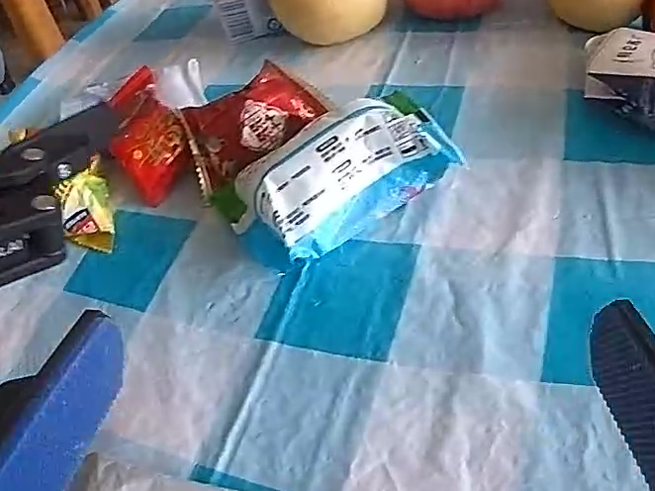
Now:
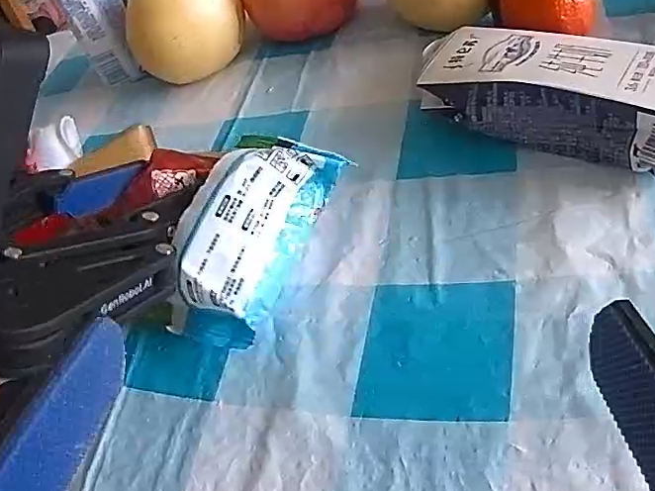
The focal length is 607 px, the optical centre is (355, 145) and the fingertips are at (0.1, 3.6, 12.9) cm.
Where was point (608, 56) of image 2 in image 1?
out of view
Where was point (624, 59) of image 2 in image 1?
out of view
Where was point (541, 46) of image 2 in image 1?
out of view
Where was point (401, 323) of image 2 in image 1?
[584, 294]
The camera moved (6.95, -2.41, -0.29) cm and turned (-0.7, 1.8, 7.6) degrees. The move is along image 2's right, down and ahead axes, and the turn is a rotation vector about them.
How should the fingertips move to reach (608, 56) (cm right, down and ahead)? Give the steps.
In image 1: out of view, so can't triangulate
Depth by eye ≈ 24.7 cm
Right of the camera ≈ 11.1 cm
Down from the camera ≈ -3.9 cm
From the fingertips = (right, down, depth) - fingertips = (11.1, -3.9, 24.7) - (0.1, 3.6, 12.9) = (11.0, -7.5, 11.8) cm
Between the fingers? no
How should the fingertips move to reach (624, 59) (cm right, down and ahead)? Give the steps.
In image 1: out of view, so can't triangulate
Depth by eye ≈ 24.2 cm
Right of the camera ≈ 11.6 cm
Down from the camera ≈ -3.7 cm
From the fingertips = (right, down, depth) - fingertips = (11.6, -3.7, 24.2) - (0.1, 3.6, 12.9) = (11.5, -7.3, 11.3) cm
Between the fingers? no
